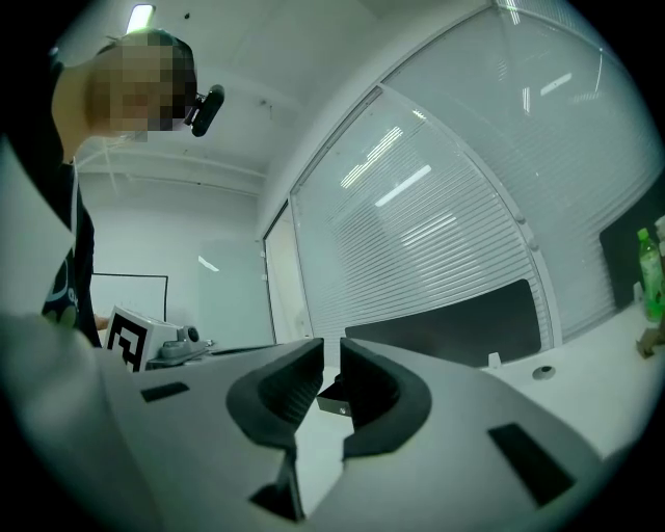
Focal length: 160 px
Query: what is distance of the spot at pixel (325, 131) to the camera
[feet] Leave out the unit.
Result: 3.7
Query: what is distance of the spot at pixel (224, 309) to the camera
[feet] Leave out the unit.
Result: 5.3
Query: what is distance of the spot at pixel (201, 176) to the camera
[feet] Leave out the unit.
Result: 6.2
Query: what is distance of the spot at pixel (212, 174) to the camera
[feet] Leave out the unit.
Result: 6.5
